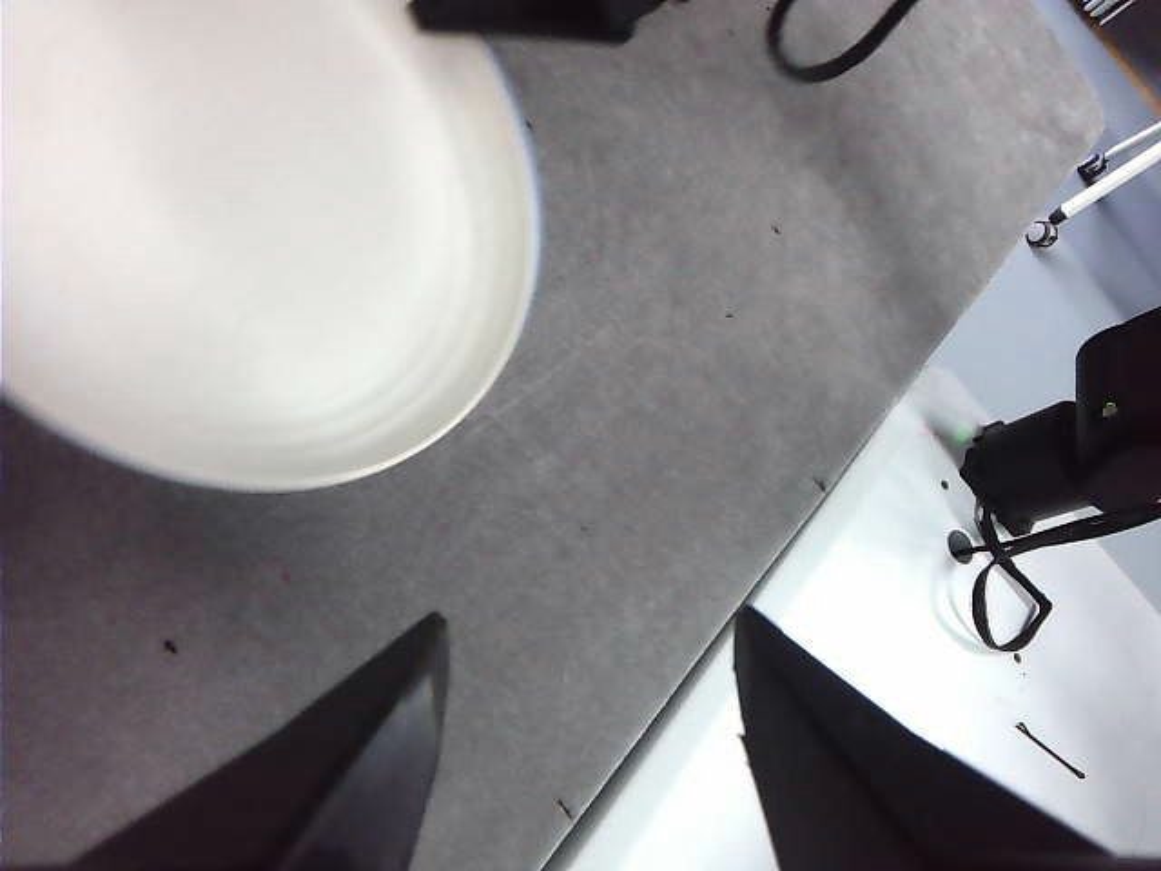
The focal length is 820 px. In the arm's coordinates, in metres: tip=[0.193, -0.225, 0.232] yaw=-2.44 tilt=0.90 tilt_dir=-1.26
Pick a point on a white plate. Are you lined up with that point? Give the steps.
White plate: at (273, 222)
Spot straight below the gripper: (346, 757)
Error right in the picture ≈ -0.058 m
Error up in the picture ≈ 0.163 m
Picture right, in the arm's axes = (cos(yaw), sin(yaw)) = (cos(-2.44), sin(-2.44)) = (-0.764, -0.645)
Picture up, in the arm's axes = (-sin(yaw), cos(yaw)) = (0.645, -0.764)
Move = error right · picture right + error up · picture up = -0.058 · (-0.764, -0.645) + 0.163 · (0.645, -0.764) = (0.149, -0.087) m
Goal = tip + move = (0.193, -0.225) + (0.149, -0.087) = (0.342, -0.312) m
Distance to move = √(0.149² + (-0.087)²) = 0.173 m
Lined up (within 0.02 m)? 0.173 ≥ 0.02, so no
